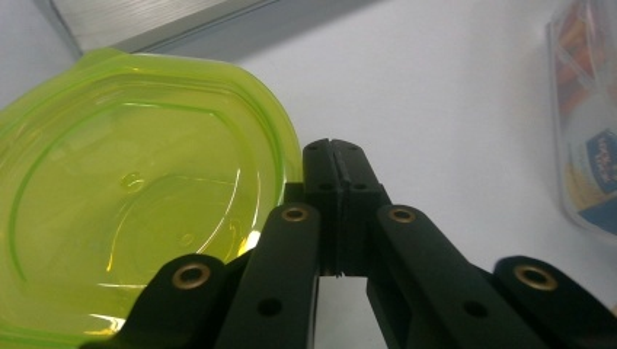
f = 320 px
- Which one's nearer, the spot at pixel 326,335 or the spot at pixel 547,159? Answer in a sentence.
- Looking at the spot at pixel 326,335 and the spot at pixel 547,159, the camera sits closer to the spot at pixel 326,335.
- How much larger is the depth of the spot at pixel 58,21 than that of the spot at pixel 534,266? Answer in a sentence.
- The additional distance from the camera to the spot at pixel 58,21, beyond the spot at pixel 534,266, is 13.4 cm.
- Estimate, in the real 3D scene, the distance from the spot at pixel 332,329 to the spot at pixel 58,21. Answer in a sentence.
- The distance of the spot at pixel 332,329 from the spot at pixel 58,21 is about 23.8 cm.
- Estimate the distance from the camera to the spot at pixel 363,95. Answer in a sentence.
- From where the picture was taken, the spot at pixel 363,95 is about 19.9 cm away.
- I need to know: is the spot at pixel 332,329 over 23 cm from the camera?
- No.
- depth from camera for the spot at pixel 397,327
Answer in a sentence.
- The distance between the lens and the spot at pixel 397,327 is 6.6 cm.
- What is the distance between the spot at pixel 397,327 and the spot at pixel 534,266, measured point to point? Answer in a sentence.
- The actual distance between the spot at pixel 397,327 and the spot at pixel 534,266 is close to 2.9 cm.
